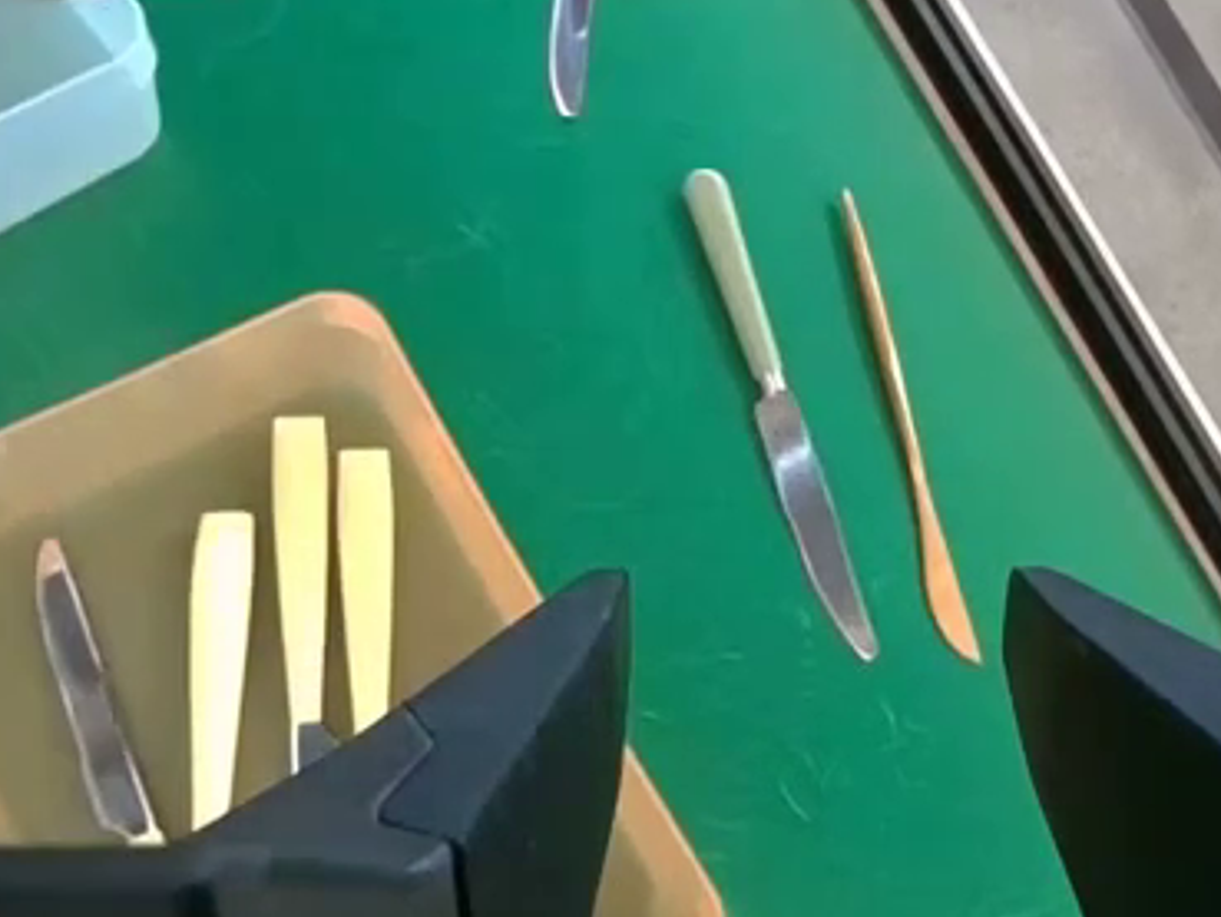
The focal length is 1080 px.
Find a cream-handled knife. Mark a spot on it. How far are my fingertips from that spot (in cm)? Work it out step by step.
Where the fingertips would meet: pixel (856, 628), depth ≈ 10.9 cm
Cream-handled knife: pixel (779, 415), depth ≈ 45.5 cm
Ahead = object depth − fingertip depth = 45.5 − 10.9 = 34.6 cm
Right of the fingertips ≈ 0.1 cm
Down from the fingertips ≈ -3.1 cm
Distance = √(ahead² + right² + down²) = √(34.6² + 0.1² + (-3.1)²) = 34.7 cm
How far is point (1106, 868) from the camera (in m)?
0.088
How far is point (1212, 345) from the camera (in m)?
1.588
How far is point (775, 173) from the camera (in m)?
0.492
